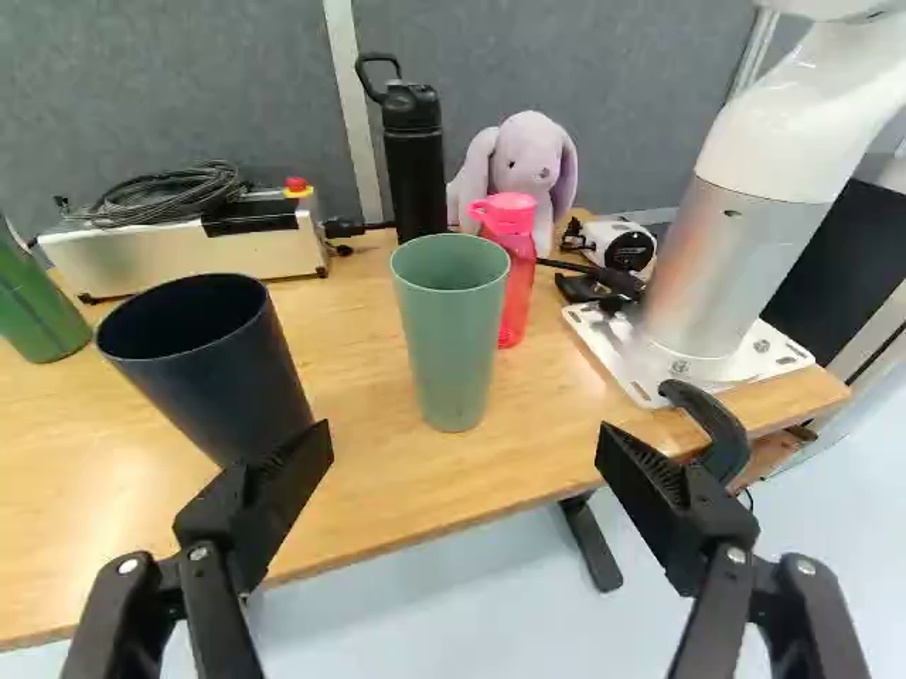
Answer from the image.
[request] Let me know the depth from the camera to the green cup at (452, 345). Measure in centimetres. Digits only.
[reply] 25
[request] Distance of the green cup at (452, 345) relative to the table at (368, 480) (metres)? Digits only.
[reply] 0.15
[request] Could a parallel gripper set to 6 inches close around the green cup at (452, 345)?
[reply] Yes
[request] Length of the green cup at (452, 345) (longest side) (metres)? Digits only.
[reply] 0.17
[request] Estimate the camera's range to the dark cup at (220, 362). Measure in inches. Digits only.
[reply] 7
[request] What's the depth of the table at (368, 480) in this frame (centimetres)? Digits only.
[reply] 30
